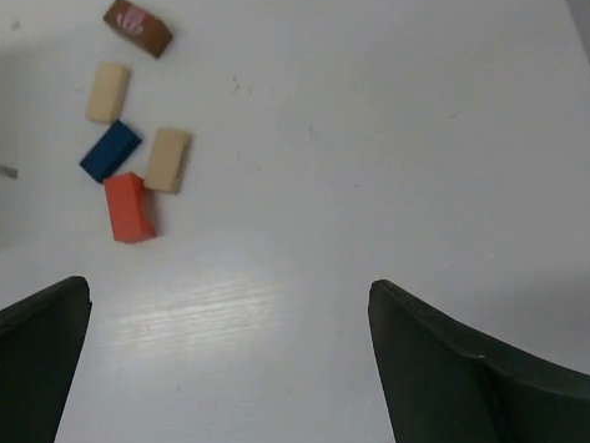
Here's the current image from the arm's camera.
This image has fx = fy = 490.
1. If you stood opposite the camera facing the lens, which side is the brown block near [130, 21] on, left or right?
right
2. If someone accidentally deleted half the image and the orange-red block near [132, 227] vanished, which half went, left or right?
left
